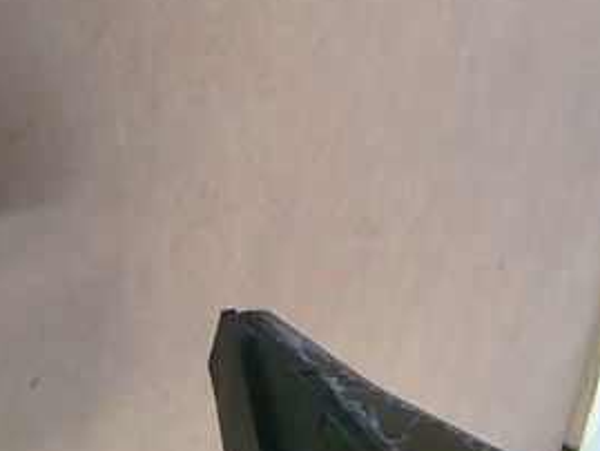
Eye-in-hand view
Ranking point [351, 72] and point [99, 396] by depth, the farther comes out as point [351, 72].
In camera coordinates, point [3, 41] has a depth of 14.7 cm.
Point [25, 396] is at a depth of 17.8 cm.
